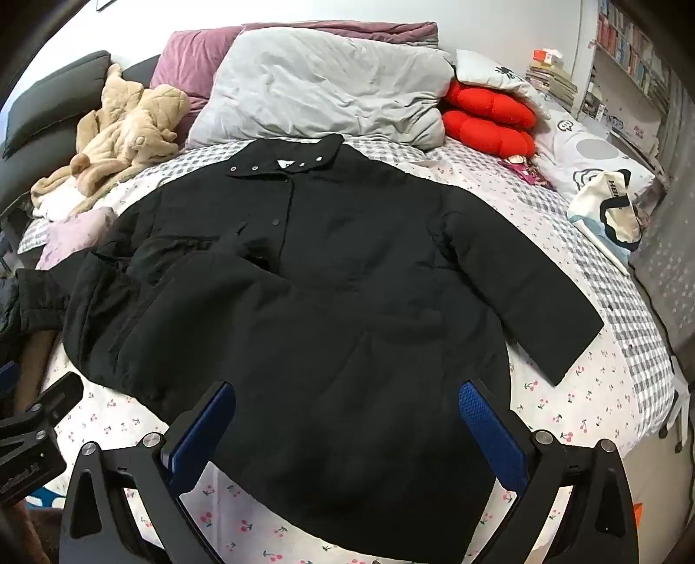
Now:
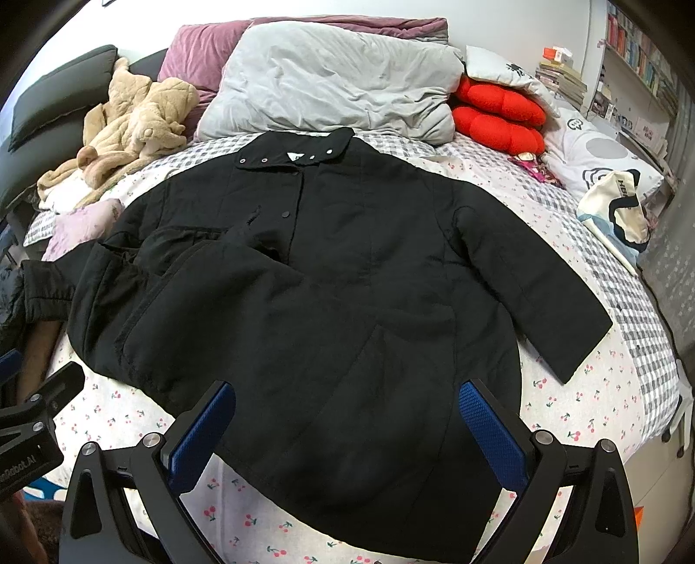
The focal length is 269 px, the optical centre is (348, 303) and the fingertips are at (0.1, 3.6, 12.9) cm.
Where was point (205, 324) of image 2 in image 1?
[194, 335]
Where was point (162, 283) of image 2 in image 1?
[153, 294]
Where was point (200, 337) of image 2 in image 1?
[189, 347]
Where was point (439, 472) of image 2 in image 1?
[427, 475]
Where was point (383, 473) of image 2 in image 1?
[370, 479]
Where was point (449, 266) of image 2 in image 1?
[438, 270]
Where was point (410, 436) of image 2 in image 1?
[396, 441]
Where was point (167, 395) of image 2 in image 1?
[160, 403]
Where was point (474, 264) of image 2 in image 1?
[463, 268]
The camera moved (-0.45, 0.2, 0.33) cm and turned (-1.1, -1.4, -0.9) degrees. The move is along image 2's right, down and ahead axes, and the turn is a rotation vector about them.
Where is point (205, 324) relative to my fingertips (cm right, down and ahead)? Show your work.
Same point in image 1: (194, 335)
Lens distortion: too large to triangulate
Estimated depth ≈ 15.1 cm
Right of the camera ≈ -9.0 cm
Down from the camera ≈ 1.3 cm
Offset = (right, down, depth) - fingertips = (-9.0, 1.3, 15.1) - (0.1, 3.6, 12.9) = (-9.1, -2.3, 2.2) cm
Between the fingers? no
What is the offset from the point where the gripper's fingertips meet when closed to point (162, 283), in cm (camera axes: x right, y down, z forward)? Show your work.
Same point in image 1: (153, 294)
Lens distortion: too large to triangulate
Estimated depth ≈ 14.5 cm
Right of the camera ≈ -12.2 cm
Down from the camera ≈ -1.3 cm
Offset = (right, down, depth) - fingertips = (-12.2, -1.3, 14.5) - (0.1, 3.6, 12.9) = (-12.3, -4.9, 1.6) cm
Between the fingers? no
